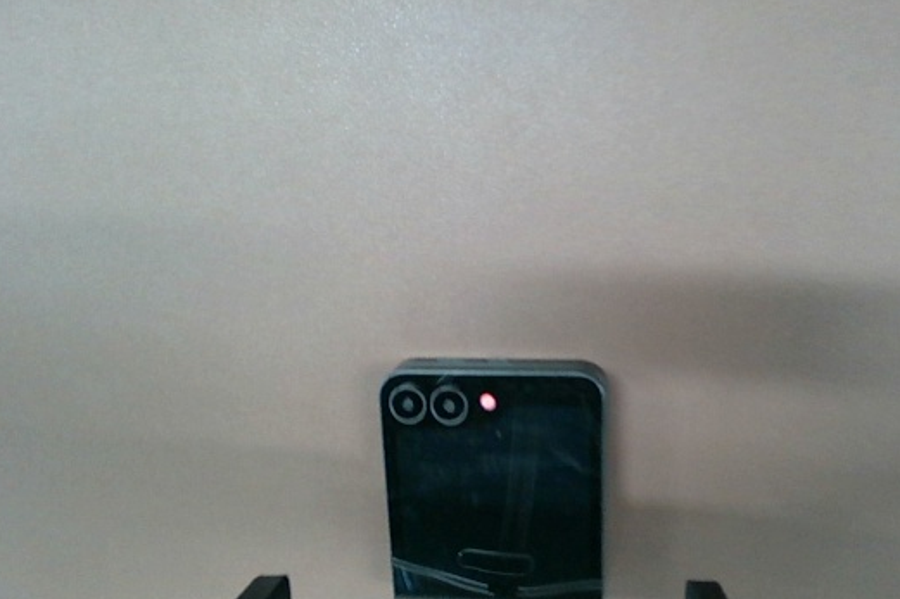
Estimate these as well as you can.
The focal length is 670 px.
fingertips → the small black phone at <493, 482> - 5.4 centimetres
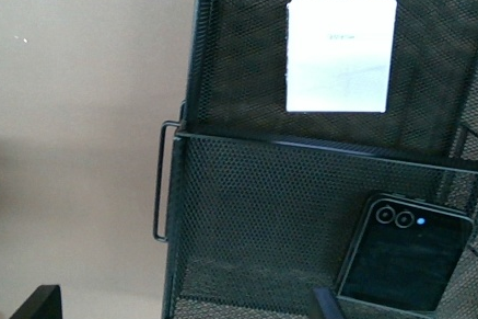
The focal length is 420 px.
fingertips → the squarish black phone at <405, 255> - 18.9 centimetres
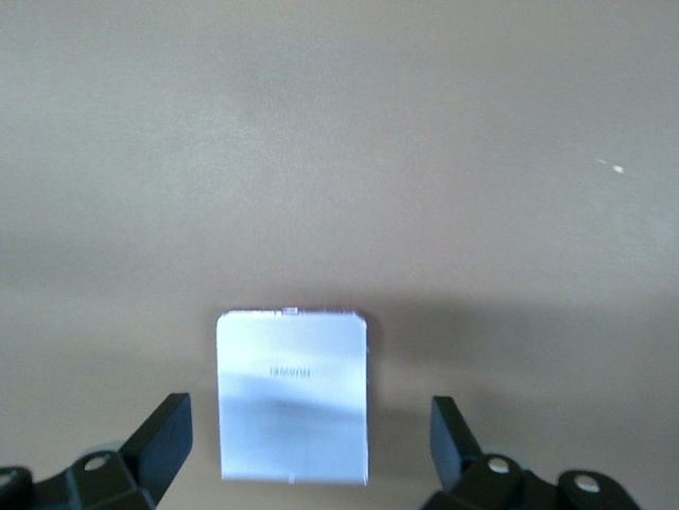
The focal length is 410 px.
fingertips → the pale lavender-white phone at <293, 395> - 3.7 centimetres
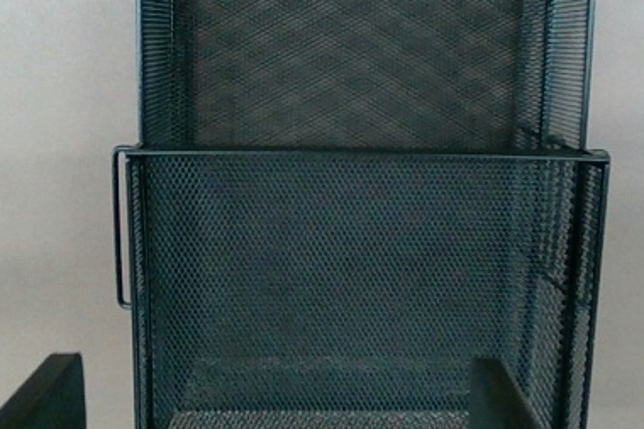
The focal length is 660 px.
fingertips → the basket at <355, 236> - 31.6 centimetres
